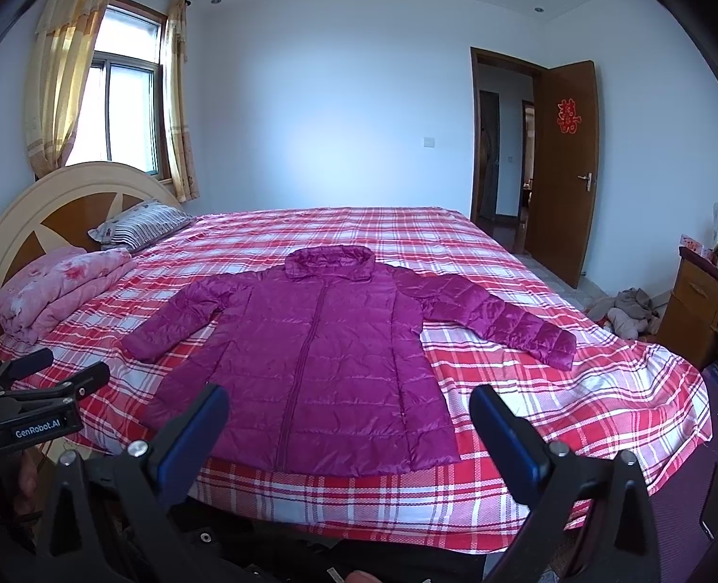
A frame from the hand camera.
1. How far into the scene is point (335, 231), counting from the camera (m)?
1.134 meters, roughly.
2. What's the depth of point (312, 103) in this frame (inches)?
Approximately 81.7 inches.
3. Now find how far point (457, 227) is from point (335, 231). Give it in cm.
About 51.6 centimeters.
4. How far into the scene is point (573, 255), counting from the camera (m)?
About 1.933 meters.
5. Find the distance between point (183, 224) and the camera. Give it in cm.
Estimated at 143.2 centimeters.
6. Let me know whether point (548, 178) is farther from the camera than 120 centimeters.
yes
